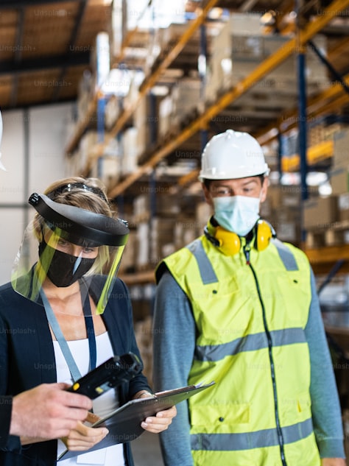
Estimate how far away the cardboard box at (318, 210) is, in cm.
539.1
